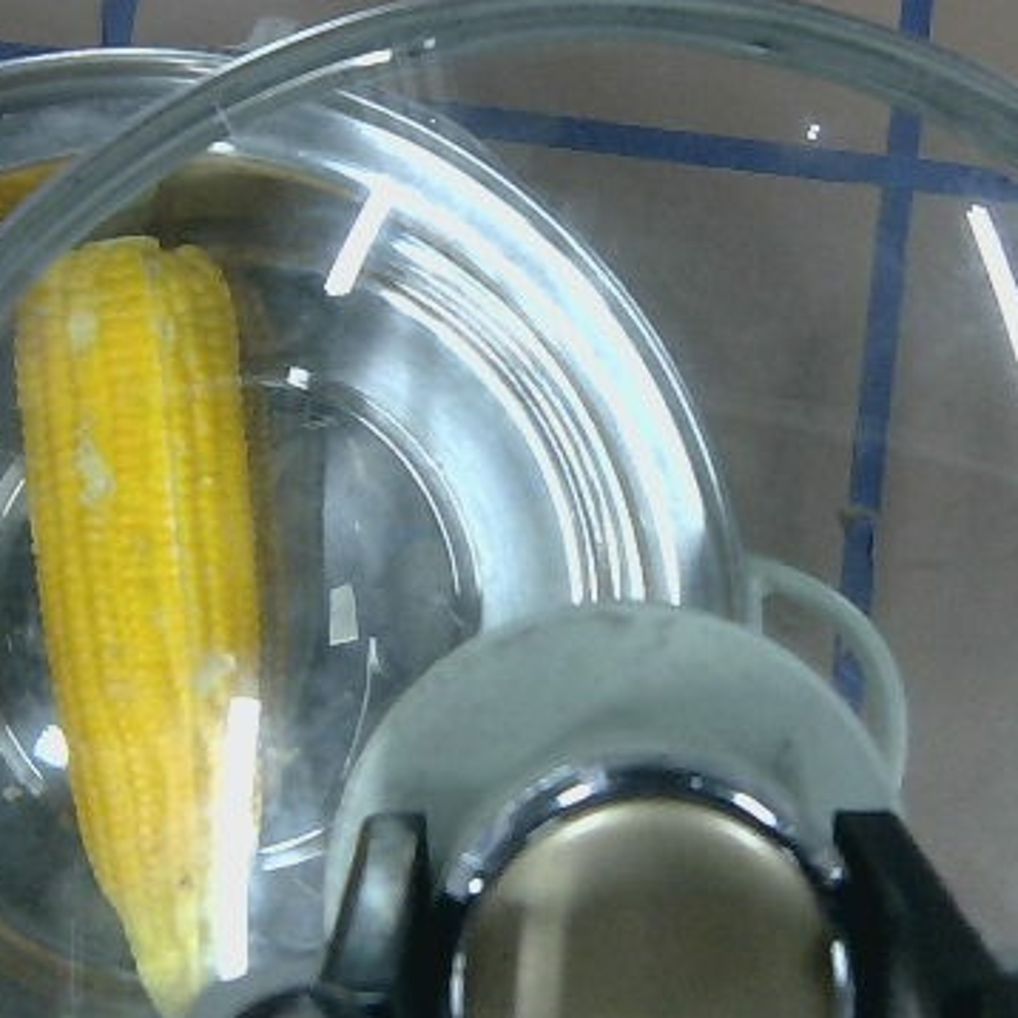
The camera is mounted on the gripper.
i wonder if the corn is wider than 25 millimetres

Yes.

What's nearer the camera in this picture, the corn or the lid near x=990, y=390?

The corn.

